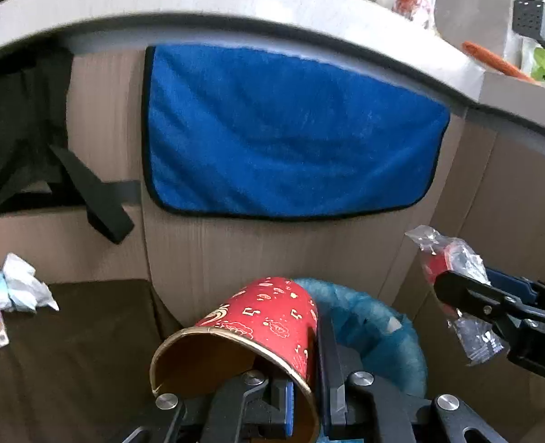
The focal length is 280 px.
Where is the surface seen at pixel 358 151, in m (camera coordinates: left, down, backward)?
(-0.093, -0.079, -0.291)

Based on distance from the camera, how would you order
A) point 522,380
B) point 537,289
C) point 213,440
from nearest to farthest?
1. point 213,440
2. point 537,289
3. point 522,380

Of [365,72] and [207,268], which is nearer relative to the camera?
[365,72]

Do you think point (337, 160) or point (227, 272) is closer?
point (337, 160)

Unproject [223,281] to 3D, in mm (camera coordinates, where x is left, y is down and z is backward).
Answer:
(62, 73, -338)

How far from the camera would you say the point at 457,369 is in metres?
0.321

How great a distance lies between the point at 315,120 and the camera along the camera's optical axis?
10.33 inches

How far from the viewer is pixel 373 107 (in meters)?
0.271

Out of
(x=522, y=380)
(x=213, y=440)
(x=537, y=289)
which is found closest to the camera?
(x=213, y=440)

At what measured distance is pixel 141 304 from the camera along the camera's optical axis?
0.272 metres

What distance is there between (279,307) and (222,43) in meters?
0.233

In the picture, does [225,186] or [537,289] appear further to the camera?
[225,186]

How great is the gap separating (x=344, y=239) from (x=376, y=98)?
186mm

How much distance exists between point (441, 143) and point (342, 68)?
0.621 feet

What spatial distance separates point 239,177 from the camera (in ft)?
0.875

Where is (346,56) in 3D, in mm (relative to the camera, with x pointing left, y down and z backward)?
(-73, -180, -256)

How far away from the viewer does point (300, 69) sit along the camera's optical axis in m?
0.236

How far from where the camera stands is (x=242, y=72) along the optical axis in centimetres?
22.5

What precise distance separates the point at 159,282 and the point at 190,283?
39 mm

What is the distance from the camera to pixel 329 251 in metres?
0.366

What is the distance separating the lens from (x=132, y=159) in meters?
0.242

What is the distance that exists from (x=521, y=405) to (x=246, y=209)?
17.13 inches

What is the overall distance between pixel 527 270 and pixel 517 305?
0.811ft
